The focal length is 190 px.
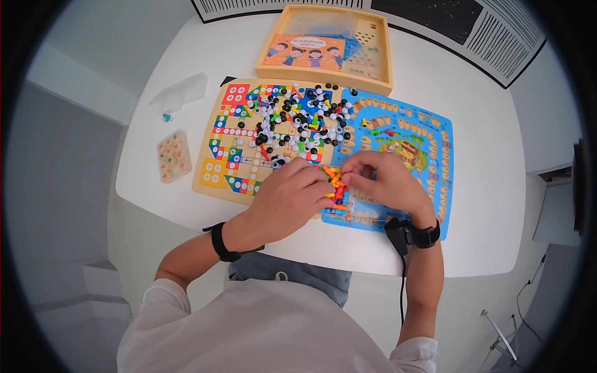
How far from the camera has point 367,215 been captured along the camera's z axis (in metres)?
0.34

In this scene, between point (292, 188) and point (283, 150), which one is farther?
point (283, 150)

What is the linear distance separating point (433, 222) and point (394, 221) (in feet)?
0.23

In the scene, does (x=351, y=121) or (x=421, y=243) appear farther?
(x=351, y=121)

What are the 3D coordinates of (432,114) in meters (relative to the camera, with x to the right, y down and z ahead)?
(0.322, -0.173, 0.343)

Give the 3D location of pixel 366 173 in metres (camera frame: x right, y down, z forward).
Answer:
(0.123, -0.025, 0.317)

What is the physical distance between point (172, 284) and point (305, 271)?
332 millimetres

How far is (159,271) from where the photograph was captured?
0.26 meters

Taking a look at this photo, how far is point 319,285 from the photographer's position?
0.44 metres

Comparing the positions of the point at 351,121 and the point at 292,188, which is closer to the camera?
the point at 292,188

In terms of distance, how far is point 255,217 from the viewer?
25.9 centimetres

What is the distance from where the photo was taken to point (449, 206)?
31.9cm

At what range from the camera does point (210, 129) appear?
391 millimetres

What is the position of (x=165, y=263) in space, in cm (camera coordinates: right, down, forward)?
(-24.2, 13.9, 27.2)

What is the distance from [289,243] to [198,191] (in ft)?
0.74

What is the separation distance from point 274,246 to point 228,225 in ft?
0.35

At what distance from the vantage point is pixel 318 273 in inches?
19.11

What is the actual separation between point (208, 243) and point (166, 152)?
26.0 cm

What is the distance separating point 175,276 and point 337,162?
37.3cm

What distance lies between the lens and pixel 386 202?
26.4cm

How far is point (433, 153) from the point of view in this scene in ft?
1.10
